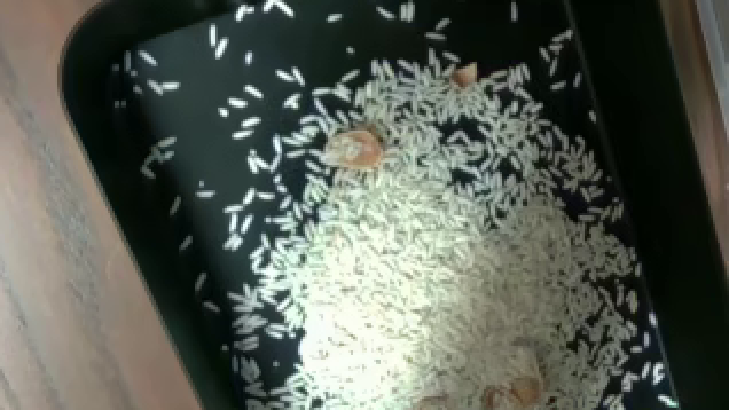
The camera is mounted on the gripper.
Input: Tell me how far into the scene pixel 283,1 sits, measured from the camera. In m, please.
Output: Measured from the camera, pixel 283,1 is 0.254 metres away.
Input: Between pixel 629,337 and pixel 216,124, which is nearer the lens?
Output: Looking at pixel 216,124 and pixel 629,337, the camera sits closer to pixel 216,124.
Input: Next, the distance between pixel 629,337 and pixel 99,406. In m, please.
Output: Straight-line distance, pixel 629,337 to pixel 99,406: 0.208 metres.
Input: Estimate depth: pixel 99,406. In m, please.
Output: Pixel 99,406 lies at roughly 0.258 metres from the camera.
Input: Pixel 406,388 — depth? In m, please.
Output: The distance between the lens and pixel 406,388 is 0.282 metres.
